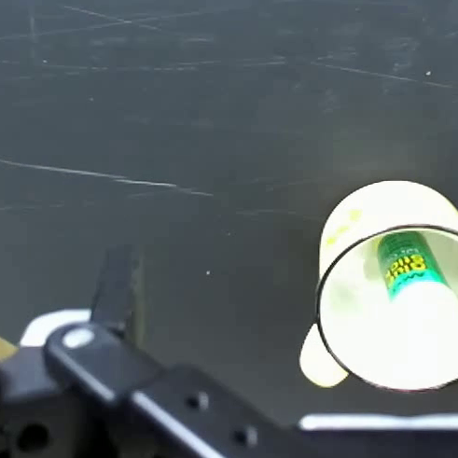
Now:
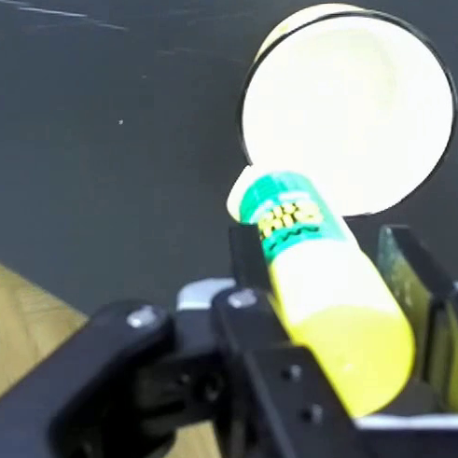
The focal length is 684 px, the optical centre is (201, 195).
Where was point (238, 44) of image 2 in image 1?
[314, 205]
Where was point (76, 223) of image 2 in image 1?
[170, 358]
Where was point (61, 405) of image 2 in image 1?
on the gripper
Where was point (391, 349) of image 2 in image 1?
moved
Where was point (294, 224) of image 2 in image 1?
moved
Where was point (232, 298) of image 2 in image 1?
on the gripper
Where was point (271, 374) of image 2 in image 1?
on the gripper
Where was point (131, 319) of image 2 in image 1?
on the gripper
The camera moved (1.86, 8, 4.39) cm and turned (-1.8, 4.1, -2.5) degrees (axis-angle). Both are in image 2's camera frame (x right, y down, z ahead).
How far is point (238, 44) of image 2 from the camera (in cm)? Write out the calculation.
Same point in image 1: (314, 205)
Lens distortion: small
With the camera's turn undone = (314, 205) rotated by (1.8, -4.1, 2.5) degrees = (264, 187)
Disparity in y = 187 − 44 = 143 px
Pixels from centre = 187 − 195 = -8 px
Depth = (focal length × move down − pixels from centre × move ahead) / disparity = (684 × 8 − (-8) × 4.39) / 143 = (5472 − (-35.12)) / 143 = 5507.12 / 143 = 38.5 cm
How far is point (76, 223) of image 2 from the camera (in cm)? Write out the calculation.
Same point in image 1: (170, 358)
Lens distortion: small
With the camera's turn undone = (170, 358) rotated by (1.8, -4.1, 2.5) degrees = (114, 334)
Disparity in y = 334 − 223 = 111 px
Pixels from centre = 334 − 195 = 139 px
Depth = (focal length × move down − pixels from centre × move ahead) / disparity = (684 × 8 − 139 × 4.39) / 111 = (5472 − 610.21) / 111 = 4861.79 / 111 = 43.8 cm
